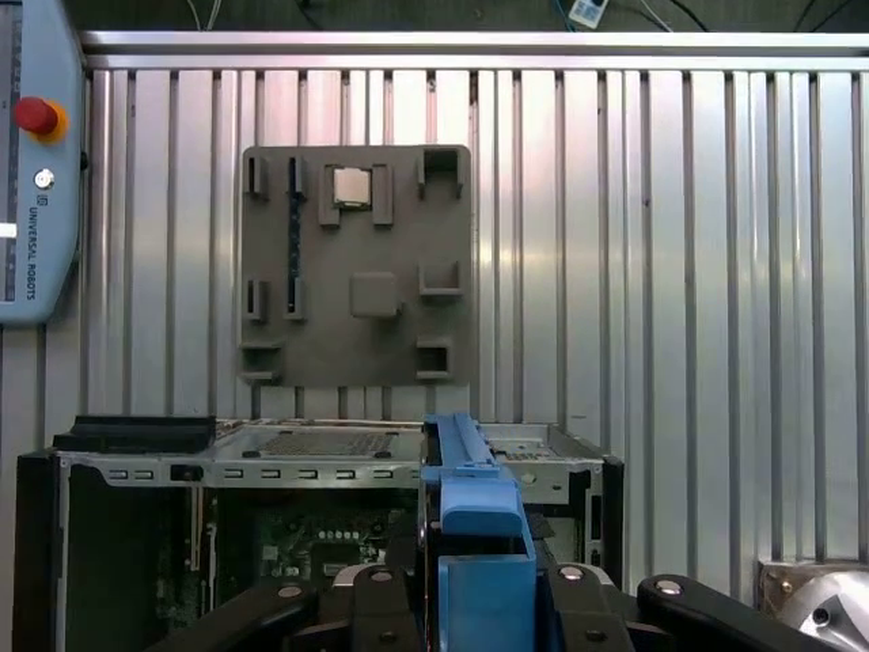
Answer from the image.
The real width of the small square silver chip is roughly 31 mm.
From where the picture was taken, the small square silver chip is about 479 mm away.
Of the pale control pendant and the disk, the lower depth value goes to the disk.
